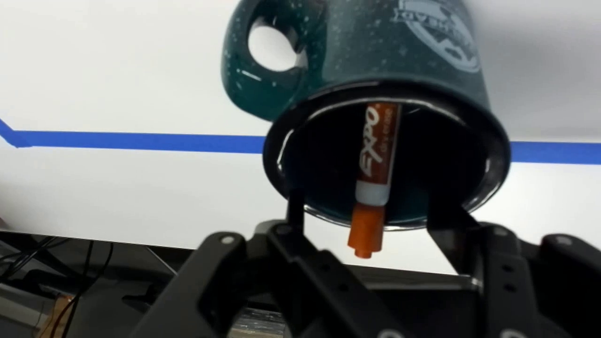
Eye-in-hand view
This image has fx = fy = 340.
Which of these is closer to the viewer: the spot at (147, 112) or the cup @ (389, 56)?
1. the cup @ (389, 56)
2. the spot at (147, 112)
1
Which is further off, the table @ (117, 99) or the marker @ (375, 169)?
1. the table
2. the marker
1
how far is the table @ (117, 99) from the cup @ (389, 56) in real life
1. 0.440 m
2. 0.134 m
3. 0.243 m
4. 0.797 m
3
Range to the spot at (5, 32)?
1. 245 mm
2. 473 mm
1
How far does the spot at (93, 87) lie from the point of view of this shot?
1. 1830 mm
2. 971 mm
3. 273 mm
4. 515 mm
3
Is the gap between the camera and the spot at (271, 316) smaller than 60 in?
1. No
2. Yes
1
